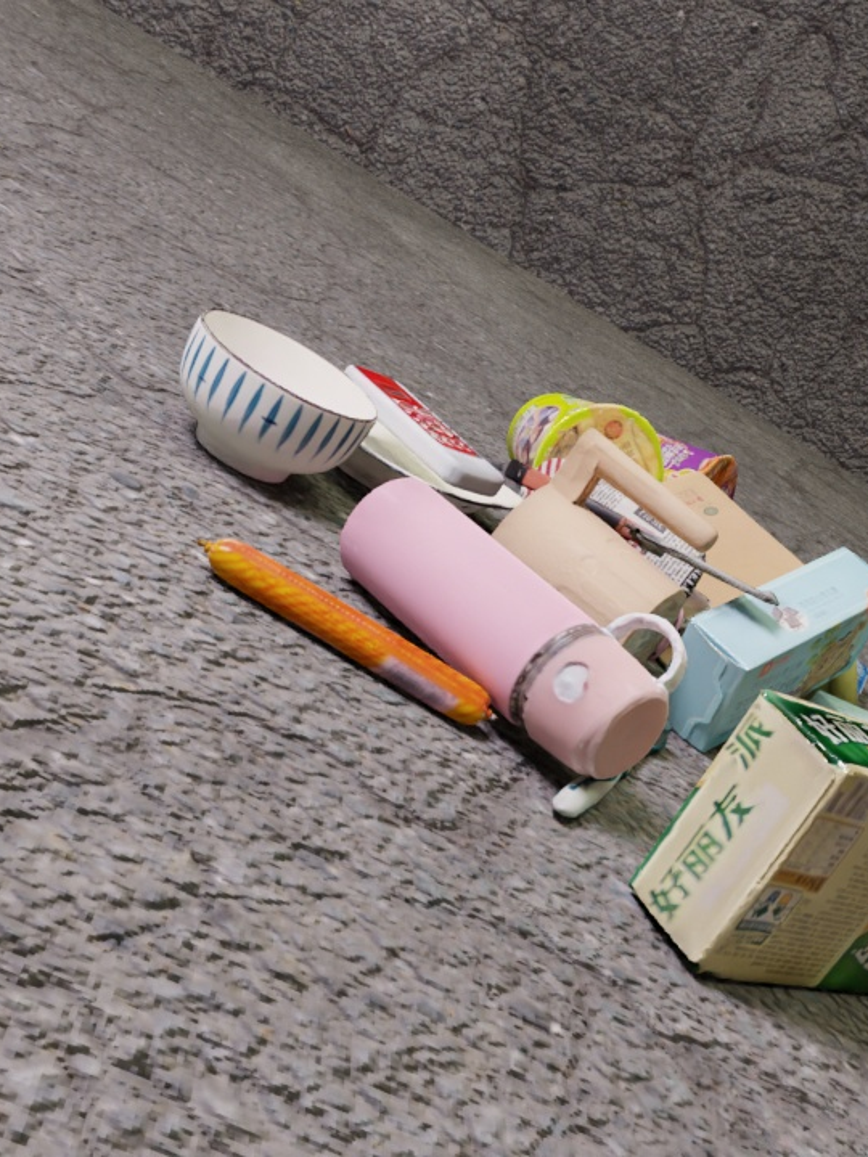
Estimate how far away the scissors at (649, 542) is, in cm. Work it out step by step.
Edges: (538, 466), (777, 604)
Actual size across the view ≈ 17.7 cm
Size in pixels = sqrt((777 - 538)^2 + (604 - 466)^2) = 276 px
Focal length ≈ 1470 px
Distance from the camera = focal length * actual size / size in pixels = 1470 * 17.7 / 276 = 94.3 cm
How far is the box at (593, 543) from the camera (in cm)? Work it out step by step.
Edges: (516, 507), (679, 623)
Actual size across the view ≈ 14.1 cm
Size in pixels = sqrt((679 - 516)^2 + (623 - 507)^2) = 200 px
Distance from the camera = focal length * actual size / size in pixels = 1470 * 14.1 / 200 = 103.6 cm
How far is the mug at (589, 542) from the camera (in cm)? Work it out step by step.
Edges: (529, 492), (680, 615)
Actual size across the view ≈ 11.7 cm
Size in pixels = sqrt((680 - 529)^2 + (615 - 492)^2) = 195 px
Distance from the camera = focal length * actual size / size in pixels = 1470 * 11.7 / 195 = 88.2 cm
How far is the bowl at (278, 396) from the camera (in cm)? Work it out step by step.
Edges: (181, 353), (353, 452)
Actual size across the view ≈ 11.6 cm
Size in pixels = sqrt((353 - 181)^2 + (452 - 353)^2) = 198 px
Distance from the camera = focal length * actual size / size in pixels = 1470 * 11.6 / 198 = 86.1 cm
